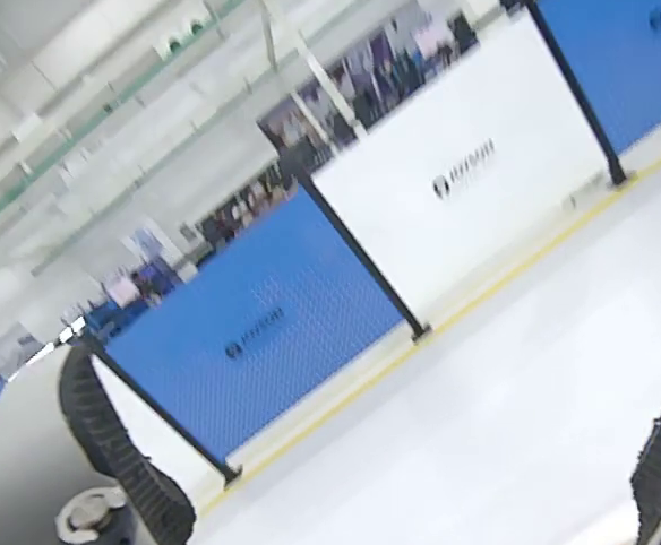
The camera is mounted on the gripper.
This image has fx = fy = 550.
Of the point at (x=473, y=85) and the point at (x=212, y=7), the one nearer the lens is the point at (x=473, y=85).
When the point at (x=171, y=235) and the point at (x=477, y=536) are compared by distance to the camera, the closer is the point at (x=477, y=536).
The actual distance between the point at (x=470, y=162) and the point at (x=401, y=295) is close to 0.79 meters.
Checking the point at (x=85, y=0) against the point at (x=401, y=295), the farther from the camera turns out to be the point at (x=85, y=0).
